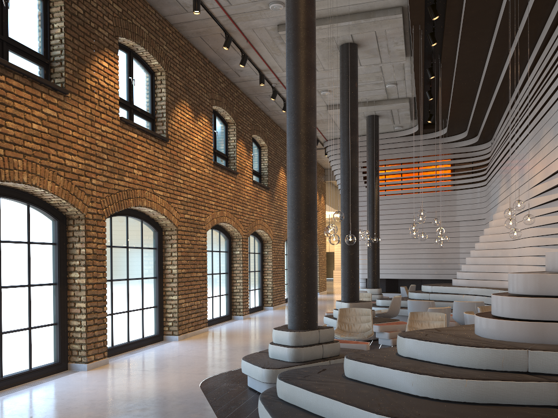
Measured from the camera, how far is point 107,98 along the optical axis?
800 centimetres

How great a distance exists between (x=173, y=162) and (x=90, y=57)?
274cm

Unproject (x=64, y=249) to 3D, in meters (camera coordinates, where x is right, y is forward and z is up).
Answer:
(-3.08, 7.23, -0.57)

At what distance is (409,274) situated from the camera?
18.1 metres

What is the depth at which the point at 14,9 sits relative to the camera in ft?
21.8

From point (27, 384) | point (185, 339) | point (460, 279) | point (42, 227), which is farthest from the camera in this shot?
point (460, 279)

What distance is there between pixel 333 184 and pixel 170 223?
71.1 feet

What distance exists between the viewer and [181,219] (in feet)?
33.4

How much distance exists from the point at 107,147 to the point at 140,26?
8.22 feet

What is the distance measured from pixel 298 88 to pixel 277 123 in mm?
10997

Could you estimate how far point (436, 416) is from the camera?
313 cm

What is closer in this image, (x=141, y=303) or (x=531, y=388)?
(x=531, y=388)

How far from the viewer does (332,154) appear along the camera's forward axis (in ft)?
64.3

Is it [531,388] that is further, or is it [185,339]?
[185,339]

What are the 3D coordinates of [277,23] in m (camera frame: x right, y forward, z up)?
(-0.03, 10.26, 3.55)

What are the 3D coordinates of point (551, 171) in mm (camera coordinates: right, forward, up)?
(4263, 8180, 568)

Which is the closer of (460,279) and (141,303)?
(141,303)

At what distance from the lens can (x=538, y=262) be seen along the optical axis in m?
9.48

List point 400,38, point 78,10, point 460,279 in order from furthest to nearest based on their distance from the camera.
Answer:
point 460,279, point 400,38, point 78,10

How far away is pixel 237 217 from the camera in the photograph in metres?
13.3

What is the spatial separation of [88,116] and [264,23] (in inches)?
171

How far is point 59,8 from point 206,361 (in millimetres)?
5401

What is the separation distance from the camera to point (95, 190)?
27.1 feet
